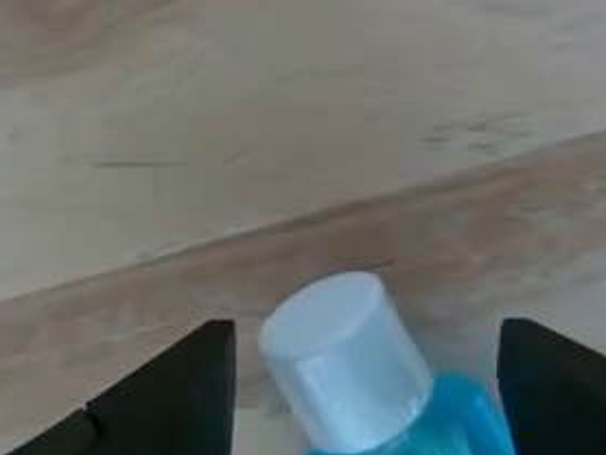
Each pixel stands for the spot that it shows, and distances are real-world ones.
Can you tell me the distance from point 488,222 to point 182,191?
0.053m

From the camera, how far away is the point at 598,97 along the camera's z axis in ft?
0.377

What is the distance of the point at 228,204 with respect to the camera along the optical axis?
0.122m

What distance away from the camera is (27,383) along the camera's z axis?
135mm

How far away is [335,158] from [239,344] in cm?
4.0

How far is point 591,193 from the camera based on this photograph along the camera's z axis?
4.75 inches

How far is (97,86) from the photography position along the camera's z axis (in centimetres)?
11.5

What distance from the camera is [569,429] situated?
0.084m

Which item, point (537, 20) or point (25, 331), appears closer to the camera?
point (537, 20)

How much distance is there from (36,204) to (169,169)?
0.025m

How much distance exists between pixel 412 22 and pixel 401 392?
0.198ft

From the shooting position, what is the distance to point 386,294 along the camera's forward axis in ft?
0.400

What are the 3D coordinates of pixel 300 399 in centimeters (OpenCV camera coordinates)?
(0.0, 2.9, 12.1)

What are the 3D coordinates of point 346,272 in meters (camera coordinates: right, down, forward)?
(0.008, 0.008, 0.126)

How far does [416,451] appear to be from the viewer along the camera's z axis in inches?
4.78

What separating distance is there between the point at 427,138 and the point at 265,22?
32 mm

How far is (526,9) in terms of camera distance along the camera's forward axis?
0.110 meters

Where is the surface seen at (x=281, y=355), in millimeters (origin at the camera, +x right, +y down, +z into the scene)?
(-4, 21, 119)

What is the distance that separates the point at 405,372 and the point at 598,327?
0.038 metres
